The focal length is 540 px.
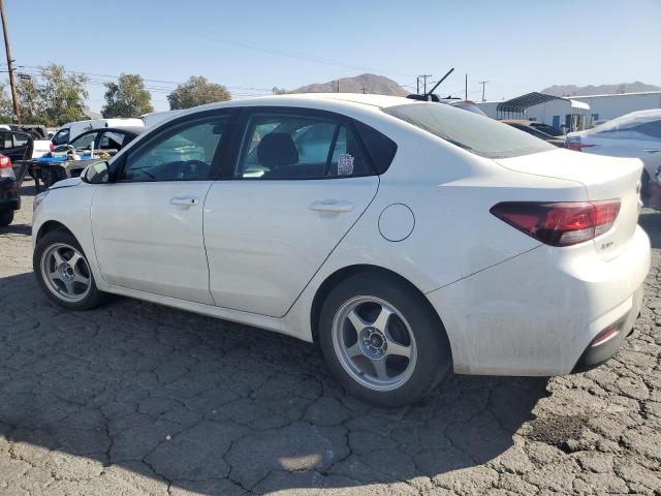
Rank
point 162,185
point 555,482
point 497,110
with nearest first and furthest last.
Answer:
1. point 555,482
2. point 162,185
3. point 497,110

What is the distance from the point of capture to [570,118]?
38156 millimetres

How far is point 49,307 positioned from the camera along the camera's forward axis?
466 centimetres

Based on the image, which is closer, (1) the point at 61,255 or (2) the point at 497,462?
(2) the point at 497,462

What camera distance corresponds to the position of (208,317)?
438cm

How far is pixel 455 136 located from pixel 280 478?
6.30ft

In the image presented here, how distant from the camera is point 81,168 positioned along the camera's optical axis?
32.1 feet

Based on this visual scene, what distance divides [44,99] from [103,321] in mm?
56714

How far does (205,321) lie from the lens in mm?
4297

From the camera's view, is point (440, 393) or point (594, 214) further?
point (440, 393)

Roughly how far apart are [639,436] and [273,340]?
2.33 m

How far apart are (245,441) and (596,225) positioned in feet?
6.46

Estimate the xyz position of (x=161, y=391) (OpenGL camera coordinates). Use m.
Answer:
(-1.00, -0.85, -3.22)

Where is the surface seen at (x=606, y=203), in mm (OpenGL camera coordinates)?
(1294, 210, -2547)

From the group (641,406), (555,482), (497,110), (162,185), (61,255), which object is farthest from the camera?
(497,110)

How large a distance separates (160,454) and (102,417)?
20.5 inches

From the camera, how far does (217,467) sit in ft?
8.26

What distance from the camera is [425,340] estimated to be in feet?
8.79

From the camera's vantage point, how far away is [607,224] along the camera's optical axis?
2559 mm

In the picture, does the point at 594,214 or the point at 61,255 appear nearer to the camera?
the point at 594,214

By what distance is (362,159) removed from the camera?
9.64 ft

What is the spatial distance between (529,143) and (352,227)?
1301 millimetres

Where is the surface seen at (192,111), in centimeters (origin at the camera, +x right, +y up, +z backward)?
(-94, 93, -371)
